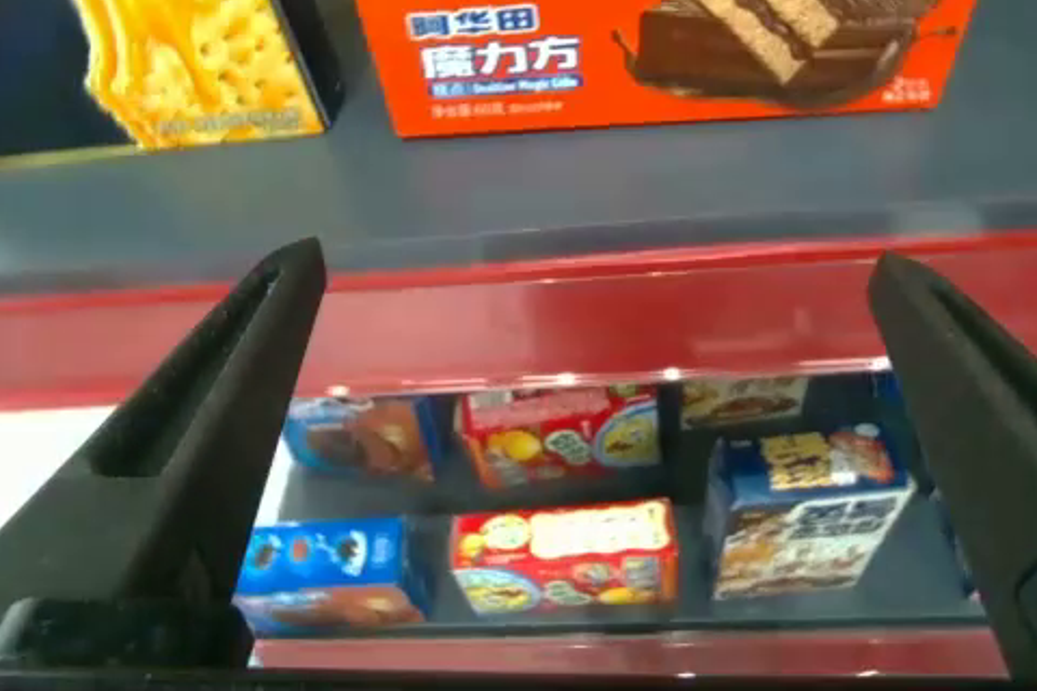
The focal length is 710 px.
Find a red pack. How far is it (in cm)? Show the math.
Pixel: (543, 432)
Edge pixels: (466, 441), (655, 426)
Size in the image = √((655 − 466)² + (441 − 426)²) = 190 px
Real size ≈ 14.7 cm
Distance from the camera = focal length × real size / size in the image = 710 × 14.7 / 190 = 54.9 cm
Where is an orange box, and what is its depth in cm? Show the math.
Pixel: (551, 22)
Edge pixels: (364, 24), (964, 24)
Size in the image = 964 − 364 = 600 px
Real size ≈ 18.3 cm
Distance from the camera = focal length × real size / size in the image = 710 × 18.3 / 600 = 21.7 cm
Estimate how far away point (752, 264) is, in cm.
20.6
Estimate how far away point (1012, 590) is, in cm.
8.7
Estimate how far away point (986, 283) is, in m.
0.21
